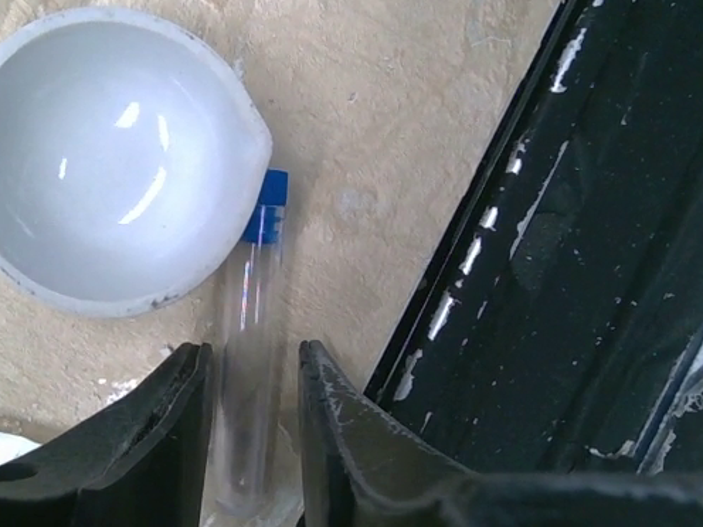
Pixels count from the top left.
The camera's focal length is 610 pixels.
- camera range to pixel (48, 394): 145 mm
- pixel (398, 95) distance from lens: 152 mm
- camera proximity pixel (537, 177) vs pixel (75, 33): pixel (75, 33)
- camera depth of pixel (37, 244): 125 mm
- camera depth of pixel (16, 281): 117 mm
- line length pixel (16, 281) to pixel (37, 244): 11 mm
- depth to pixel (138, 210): 131 mm
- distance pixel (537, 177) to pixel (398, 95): 40 mm
